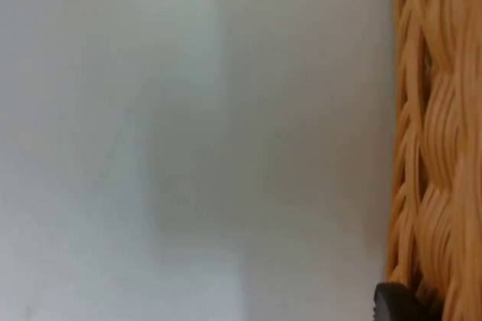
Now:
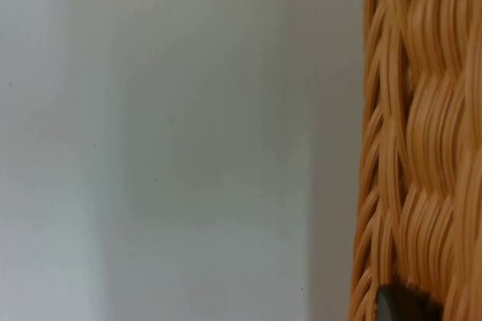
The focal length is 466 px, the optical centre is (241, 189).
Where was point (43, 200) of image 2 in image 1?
out of view
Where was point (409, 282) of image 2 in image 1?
moved
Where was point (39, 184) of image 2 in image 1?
out of view
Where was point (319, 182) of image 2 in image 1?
out of view
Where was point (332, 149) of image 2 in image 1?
out of view
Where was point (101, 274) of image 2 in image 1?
out of view
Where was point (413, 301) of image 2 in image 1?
on the gripper
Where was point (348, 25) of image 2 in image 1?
out of view
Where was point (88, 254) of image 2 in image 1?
out of view
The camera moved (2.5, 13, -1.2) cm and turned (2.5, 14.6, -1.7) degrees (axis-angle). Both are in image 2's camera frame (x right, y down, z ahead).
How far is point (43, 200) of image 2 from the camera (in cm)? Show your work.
Same point in image 1: out of view, so can't triangulate
Depth ≈ 17.5 cm
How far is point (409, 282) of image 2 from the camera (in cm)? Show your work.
Same point in image 1: it moved, so can't triangulate
Depth ≈ 13.2 cm
